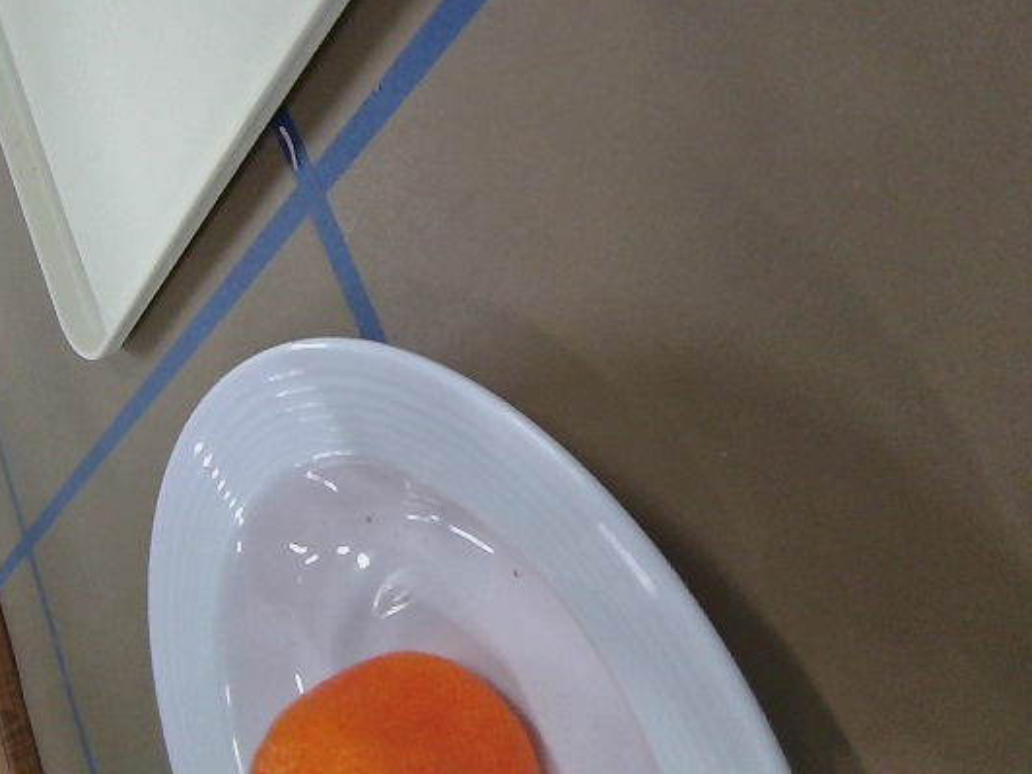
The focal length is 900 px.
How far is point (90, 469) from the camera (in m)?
0.447
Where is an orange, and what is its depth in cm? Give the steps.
Location: (405, 710)
Edge pixels: (282, 712), (514, 712)
Span in pixels = 514 − 282 = 232 px
True span ≈ 5.5 cm
Depth = focal length × true span / span in pixels = 900 × 5.5 / 232 = 21.3 cm
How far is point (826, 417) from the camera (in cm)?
15.9
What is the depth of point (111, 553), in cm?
44.3
